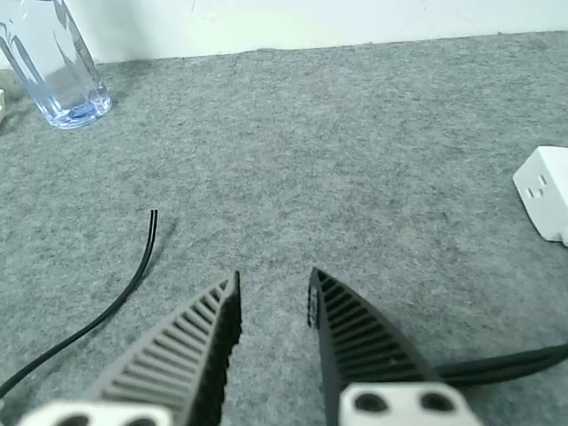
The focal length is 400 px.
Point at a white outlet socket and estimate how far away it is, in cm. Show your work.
Pixel: (543, 190)
Edge pixels: (540, 145), (540, 234)
Span in the image = 234 - 145 = 89 px
Physical span ~ 5.1 cm
Distance from the camera = focal length * physical span / span in the image = 400 * 5.1 / 89 = 22.9 cm
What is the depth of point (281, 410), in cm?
18.1
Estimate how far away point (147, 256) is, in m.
0.246
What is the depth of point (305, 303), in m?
0.216
